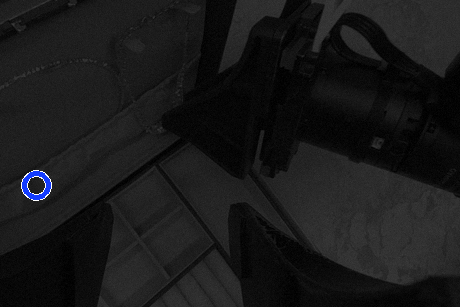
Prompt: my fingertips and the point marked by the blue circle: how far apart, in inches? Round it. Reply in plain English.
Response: Roughly 5 inches.

